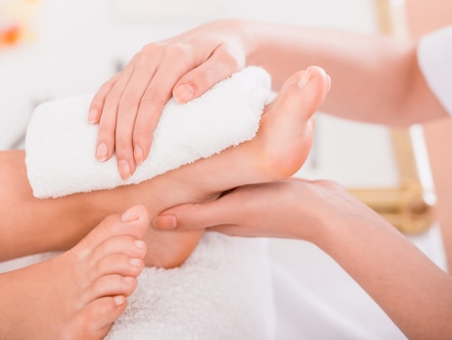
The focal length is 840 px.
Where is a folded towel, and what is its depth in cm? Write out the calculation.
Location: (170, 143)
Endpoints: (27, 165), (270, 98)
Size in pixels = √((270 − 27)² + (165 − 98)²) = 252 px
Actual size ≈ 22.0 cm
Distance = focal length × actual size / size in pixels = 840 × 22.0 / 252 = 73.3 cm
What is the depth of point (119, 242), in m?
0.726
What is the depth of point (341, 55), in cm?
91.6
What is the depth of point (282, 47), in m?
0.869
